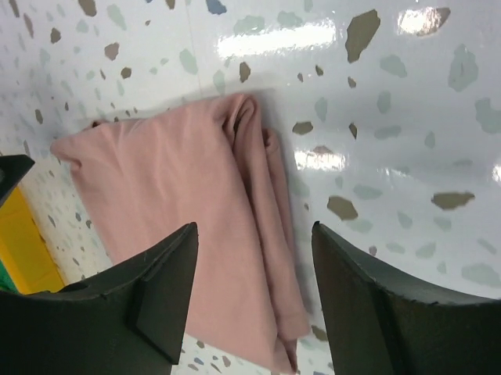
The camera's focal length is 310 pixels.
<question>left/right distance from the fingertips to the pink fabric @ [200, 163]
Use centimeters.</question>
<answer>It's 3.6 cm left.</answer>
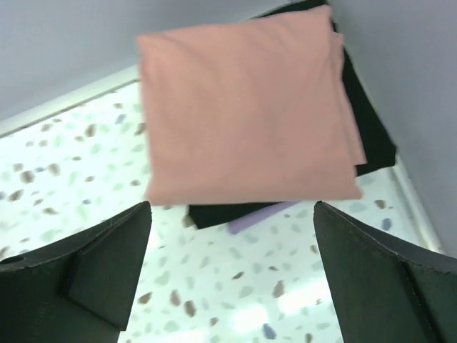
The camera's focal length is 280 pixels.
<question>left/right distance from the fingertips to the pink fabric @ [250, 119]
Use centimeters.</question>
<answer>It's 1.8 cm right.</answer>
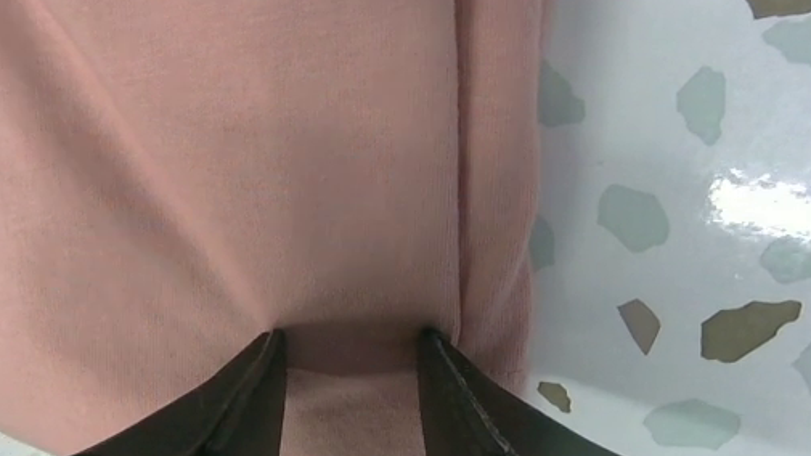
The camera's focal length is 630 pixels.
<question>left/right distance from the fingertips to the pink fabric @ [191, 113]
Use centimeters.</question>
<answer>It's 3.5 cm left.</answer>
